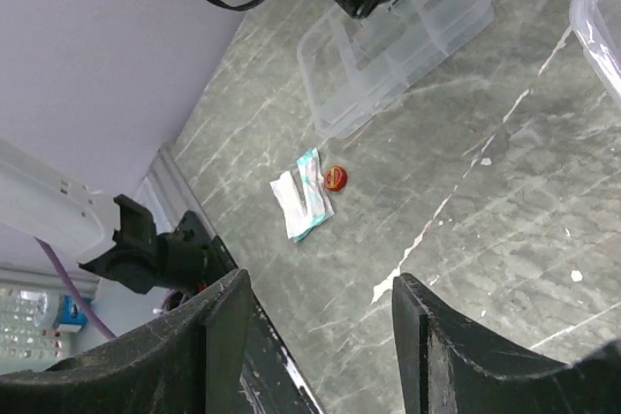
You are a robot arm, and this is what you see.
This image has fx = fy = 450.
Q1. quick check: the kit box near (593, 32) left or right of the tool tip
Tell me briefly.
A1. From the hand's current position, the kit box near (593, 32) is to the right.

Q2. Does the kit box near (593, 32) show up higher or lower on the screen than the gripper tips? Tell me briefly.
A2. In the image, the kit box near (593, 32) appears higher than the gripper tips.

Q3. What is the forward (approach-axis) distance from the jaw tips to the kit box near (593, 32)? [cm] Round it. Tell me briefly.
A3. The approach depth from the fingertips to the kit box near (593, 32) is about 11 centimetres.

